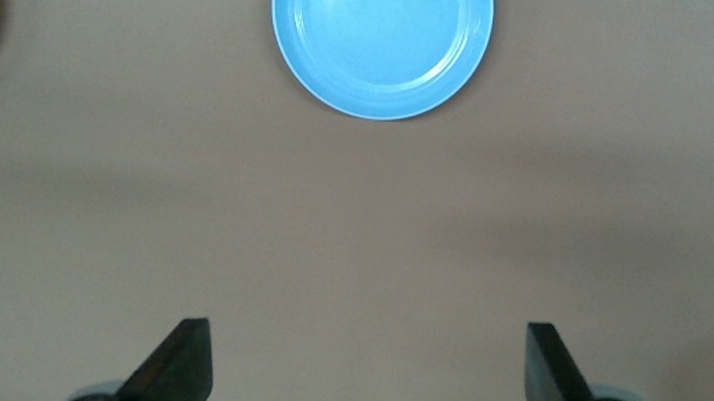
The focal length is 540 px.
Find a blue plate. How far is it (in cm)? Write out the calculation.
Position in the image: (385, 3)
Opposite edges: (273, 6), (493, 6)
Size in the image = 493 - 273 = 220 px
Real size ≈ 19.9 cm
Depth = focal length · real size / size in the image = 540 · 19.9 / 220 = 48.8 cm
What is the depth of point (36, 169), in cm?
53.6
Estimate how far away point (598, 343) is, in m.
0.58
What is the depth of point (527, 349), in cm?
14.5
